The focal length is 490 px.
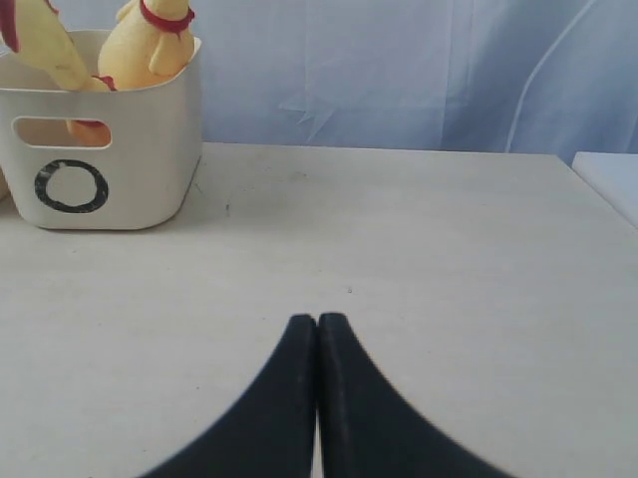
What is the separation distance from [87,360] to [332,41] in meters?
0.571

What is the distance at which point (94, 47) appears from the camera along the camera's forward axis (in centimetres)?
61.4

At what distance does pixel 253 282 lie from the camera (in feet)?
1.414

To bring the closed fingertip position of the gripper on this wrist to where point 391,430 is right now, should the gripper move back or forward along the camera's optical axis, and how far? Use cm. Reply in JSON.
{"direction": "back", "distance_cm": 5.1}

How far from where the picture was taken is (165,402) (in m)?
0.323

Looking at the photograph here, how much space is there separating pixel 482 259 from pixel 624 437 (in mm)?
194

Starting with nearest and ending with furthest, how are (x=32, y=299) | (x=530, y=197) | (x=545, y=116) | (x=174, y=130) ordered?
(x=32, y=299) → (x=174, y=130) → (x=530, y=197) → (x=545, y=116)

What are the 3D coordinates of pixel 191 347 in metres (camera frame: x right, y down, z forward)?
(-0.093, 0.095, 0.364)

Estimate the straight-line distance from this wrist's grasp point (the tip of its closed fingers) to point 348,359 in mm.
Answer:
30

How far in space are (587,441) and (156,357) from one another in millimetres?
291

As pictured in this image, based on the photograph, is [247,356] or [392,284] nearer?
[247,356]

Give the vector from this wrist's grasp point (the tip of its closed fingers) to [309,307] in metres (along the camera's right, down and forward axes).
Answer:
(-0.006, 0.041, 0.286)

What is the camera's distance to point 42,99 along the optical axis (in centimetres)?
40.0

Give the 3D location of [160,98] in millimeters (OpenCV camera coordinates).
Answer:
(-137, -106, 432)

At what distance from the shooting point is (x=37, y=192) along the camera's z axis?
454 millimetres

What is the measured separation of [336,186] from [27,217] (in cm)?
32.7

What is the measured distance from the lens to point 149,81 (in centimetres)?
48.6

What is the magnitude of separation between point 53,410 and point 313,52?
602 mm

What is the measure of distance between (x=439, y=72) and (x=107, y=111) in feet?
1.718

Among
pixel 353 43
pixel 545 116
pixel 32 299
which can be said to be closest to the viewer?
pixel 32 299

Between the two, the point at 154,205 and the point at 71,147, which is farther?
the point at 154,205

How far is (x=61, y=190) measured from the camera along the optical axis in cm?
45.4

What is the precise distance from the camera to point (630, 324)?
0.405 metres

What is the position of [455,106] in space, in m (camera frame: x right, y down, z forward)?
(0.220, -0.181, 0.789)

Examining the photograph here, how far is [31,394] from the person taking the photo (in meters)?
0.324

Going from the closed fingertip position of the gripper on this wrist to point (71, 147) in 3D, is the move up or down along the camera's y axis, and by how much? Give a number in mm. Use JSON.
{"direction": "up", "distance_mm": 94}

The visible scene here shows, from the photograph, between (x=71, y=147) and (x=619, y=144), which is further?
(x=619, y=144)
